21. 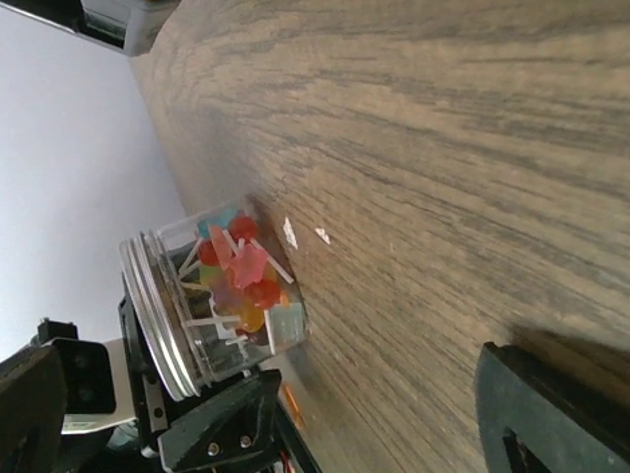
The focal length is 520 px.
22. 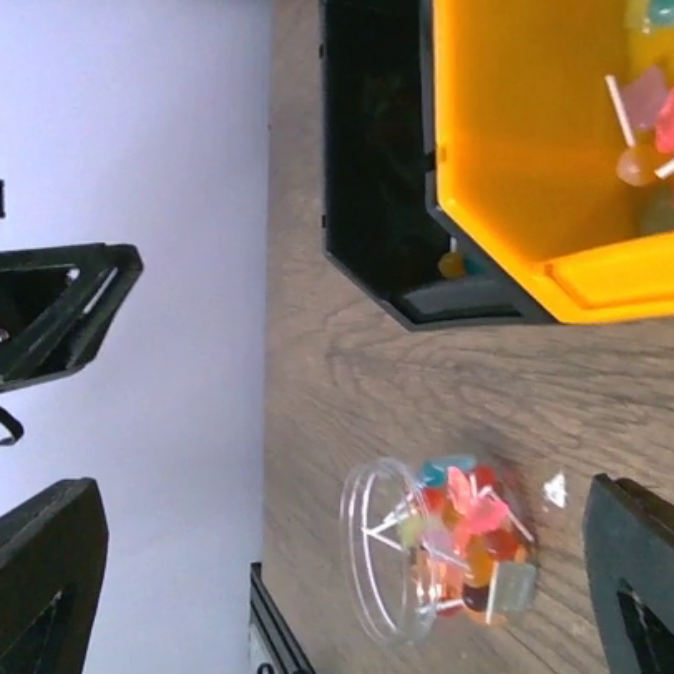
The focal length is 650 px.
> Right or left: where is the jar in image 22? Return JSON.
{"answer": "right"}
